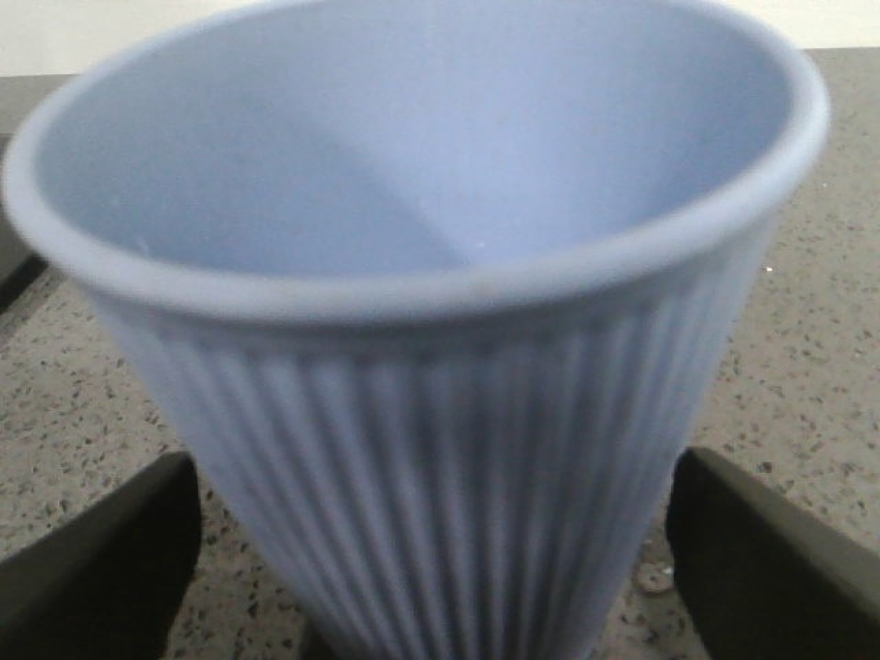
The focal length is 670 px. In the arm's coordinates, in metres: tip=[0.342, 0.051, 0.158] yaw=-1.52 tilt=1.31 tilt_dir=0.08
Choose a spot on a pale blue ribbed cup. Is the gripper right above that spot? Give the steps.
Pale blue ribbed cup: at (420, 255)
Spot straight below the gripper: (470, 611)
Gap right in the picture ~ 0.000 m
Gap up in the picture ~ 0.035 m
Picture right, in the arm's axes = (cos(yaw), sin(yaw)) = (cos(-1.52), sin(-1.52)) = (0.051, -0.999)
Picture up, in the arm's axes = (-sin(yaw), cos(yaw)) = (0.999, 0.051)
Move = gap right * picture right + gap up * picture up = 0.000 * (0.051, -0.999) + 0.035 * (0.999, 0.051) = (0.035, 0.002) m
Target = tip + move = (0.342, 0.051) + (0.035, 0.002) = (0.377, 0.053) m
Distance to move = sqrt(0.035**2 + 0.002**2) = 0.035 m
Lined up (within 0.02 m)? 0.035 >= 0.02, so no
